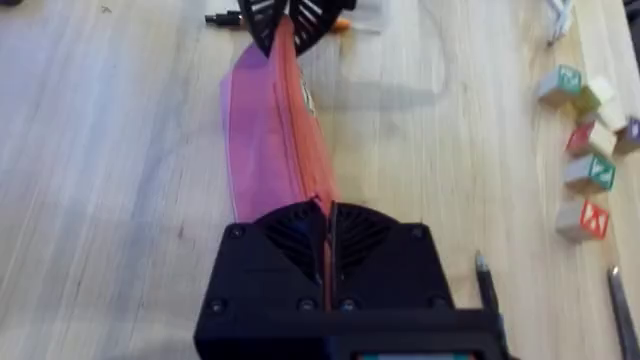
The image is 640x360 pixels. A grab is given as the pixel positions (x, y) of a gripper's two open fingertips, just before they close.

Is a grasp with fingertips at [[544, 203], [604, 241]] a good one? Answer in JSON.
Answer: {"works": true}

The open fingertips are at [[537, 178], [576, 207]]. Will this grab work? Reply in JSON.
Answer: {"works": false, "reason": "finger_hits_object"}

